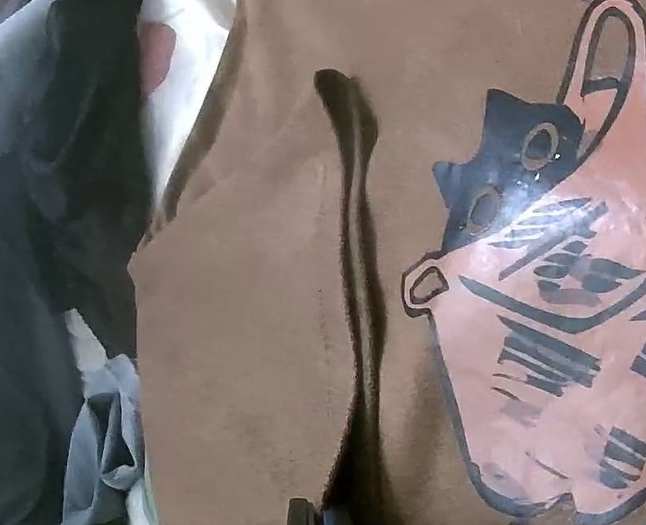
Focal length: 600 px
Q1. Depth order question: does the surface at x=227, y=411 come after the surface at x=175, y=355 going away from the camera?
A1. No.

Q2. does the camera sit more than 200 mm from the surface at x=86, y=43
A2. Yes.

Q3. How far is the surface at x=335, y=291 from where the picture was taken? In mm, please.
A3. 175 mm.

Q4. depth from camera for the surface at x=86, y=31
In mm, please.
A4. 363 mm.

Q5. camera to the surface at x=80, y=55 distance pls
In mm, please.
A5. 358 mm.

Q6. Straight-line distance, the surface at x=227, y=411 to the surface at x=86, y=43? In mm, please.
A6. 282 mm.

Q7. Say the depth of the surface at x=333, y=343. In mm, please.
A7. 171 mm.

